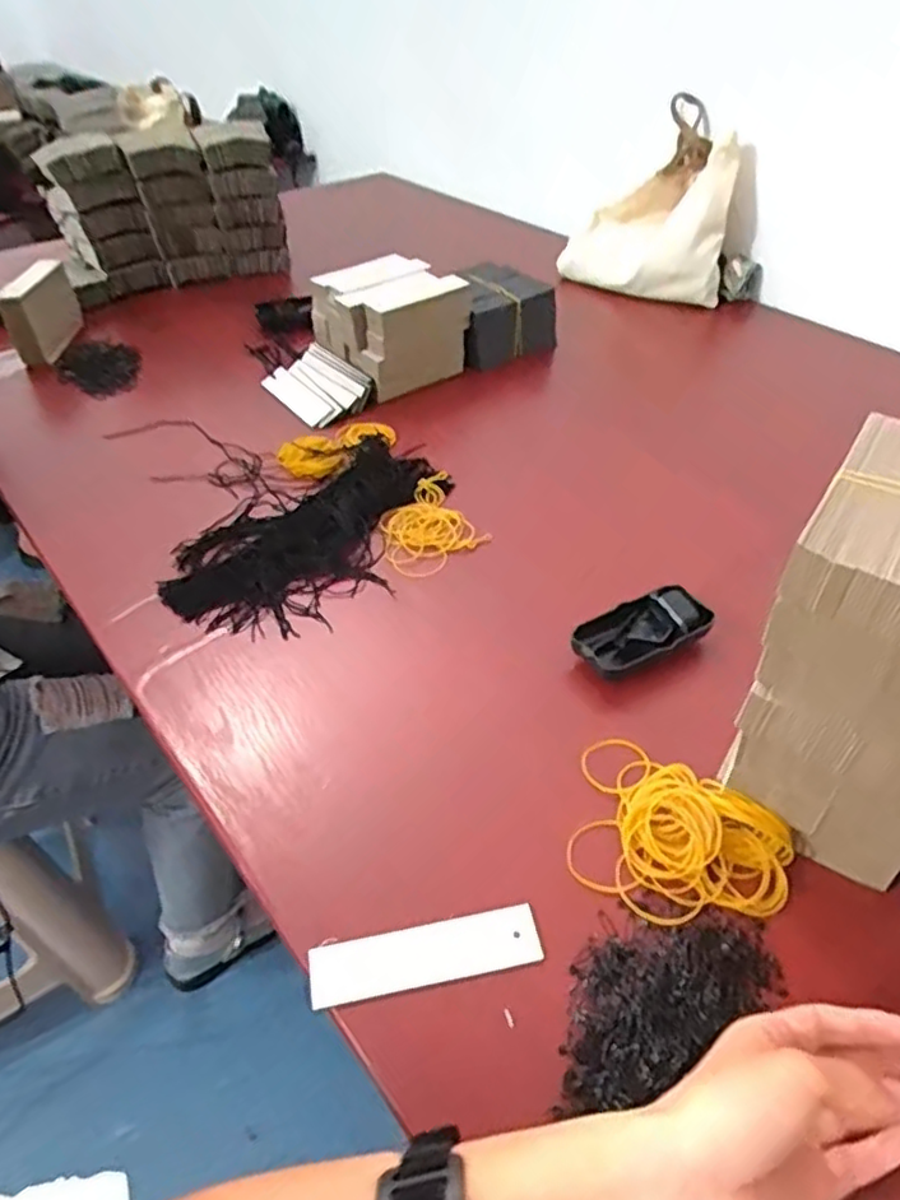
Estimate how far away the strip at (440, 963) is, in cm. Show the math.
Endpoints: (308, 983), (539, 934)
True span ≈ 13.2 cm
Apparent span = √((539 - 308)² + (983 - 934)²) = 236 px
Focal length ≈ 760 px
Depth = focal length · true span / apparent span = 760 · 13.2 / 236 = 42.5 cm
